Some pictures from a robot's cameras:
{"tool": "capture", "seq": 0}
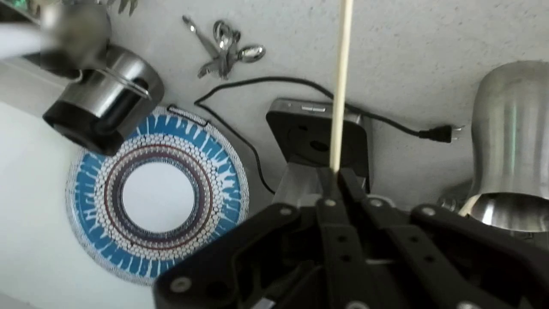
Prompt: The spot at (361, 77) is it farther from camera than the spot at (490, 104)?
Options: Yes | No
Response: Yes

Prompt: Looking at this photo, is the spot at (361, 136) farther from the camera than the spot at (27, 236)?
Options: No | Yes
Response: No

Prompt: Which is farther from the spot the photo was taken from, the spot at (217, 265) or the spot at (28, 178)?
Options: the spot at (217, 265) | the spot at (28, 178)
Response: the spot at (28, 178)

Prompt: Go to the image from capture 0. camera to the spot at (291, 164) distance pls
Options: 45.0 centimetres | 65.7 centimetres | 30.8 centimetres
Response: 65.7 centimetres

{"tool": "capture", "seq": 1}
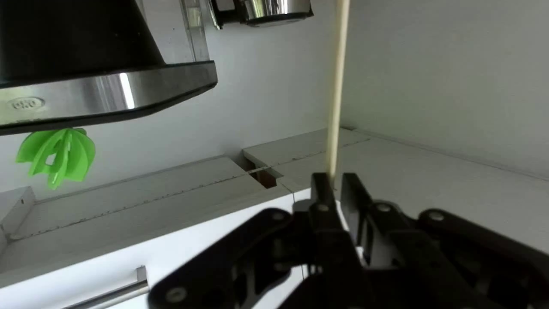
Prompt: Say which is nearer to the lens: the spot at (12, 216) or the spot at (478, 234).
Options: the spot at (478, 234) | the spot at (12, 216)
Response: the spot at (478, 234)

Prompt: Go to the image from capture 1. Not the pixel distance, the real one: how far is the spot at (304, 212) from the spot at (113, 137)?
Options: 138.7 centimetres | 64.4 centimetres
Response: 64.4 centimetres

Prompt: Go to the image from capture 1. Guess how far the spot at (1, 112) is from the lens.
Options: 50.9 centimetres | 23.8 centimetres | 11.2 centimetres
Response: 23.8 centimetres

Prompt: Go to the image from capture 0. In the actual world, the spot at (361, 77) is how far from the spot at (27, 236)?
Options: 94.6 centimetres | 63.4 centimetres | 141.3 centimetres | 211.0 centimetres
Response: 94.6 centimetres

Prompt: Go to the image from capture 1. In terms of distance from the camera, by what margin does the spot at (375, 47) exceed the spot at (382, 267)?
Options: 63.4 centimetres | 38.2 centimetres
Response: 63.4 centimetres

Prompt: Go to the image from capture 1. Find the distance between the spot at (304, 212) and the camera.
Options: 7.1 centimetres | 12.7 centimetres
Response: 12.7 centimetres

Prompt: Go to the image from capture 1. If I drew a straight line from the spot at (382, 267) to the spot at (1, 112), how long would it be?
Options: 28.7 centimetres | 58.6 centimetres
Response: 28.7 centimetres

